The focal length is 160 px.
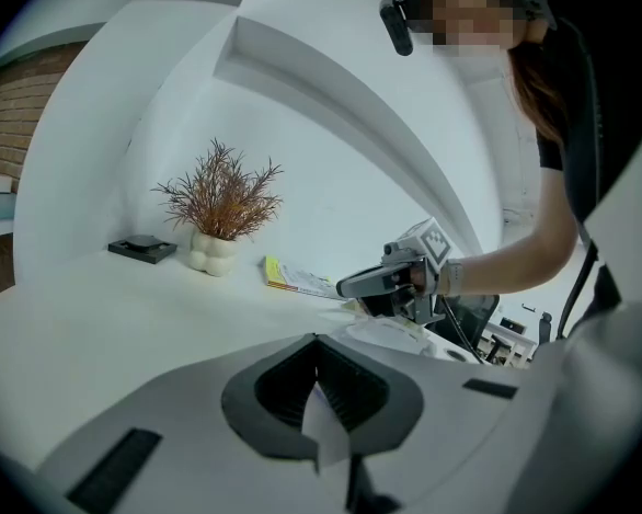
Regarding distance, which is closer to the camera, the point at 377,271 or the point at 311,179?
the point at 377,271

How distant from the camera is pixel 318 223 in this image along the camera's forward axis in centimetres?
62.0

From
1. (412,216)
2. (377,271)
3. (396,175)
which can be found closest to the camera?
(377,271)

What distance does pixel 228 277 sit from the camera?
0.34 meters

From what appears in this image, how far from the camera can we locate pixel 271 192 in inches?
20.14

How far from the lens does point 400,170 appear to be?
770 mm

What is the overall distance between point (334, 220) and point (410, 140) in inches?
20.87

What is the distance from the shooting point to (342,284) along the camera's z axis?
222mm

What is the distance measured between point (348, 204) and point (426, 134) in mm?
549

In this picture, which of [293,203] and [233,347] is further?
[293,203]

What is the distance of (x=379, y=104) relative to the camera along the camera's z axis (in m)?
0.48

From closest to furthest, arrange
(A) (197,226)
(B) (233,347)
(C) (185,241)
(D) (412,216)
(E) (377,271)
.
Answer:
(B) (233,347)
(E) (377,271)
(A) (197,226)
(C) (185,241)
(D) (412,216)

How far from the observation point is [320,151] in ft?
1.82

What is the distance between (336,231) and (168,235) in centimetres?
58.4

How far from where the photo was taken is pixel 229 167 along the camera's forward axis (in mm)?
256

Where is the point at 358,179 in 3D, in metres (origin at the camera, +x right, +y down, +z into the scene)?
(0.164, -0.334, 0.661)

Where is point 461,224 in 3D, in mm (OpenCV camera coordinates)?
(1237, -280, 1191)

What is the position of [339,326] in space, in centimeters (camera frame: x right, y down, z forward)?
(3.6, 13.4, 30.8)

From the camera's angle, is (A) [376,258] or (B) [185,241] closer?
(B) [185,241]

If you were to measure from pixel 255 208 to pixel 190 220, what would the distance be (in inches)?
5.63

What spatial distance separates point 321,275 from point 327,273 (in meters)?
0.03

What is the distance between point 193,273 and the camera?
0.29m

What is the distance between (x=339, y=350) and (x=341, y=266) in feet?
2.11
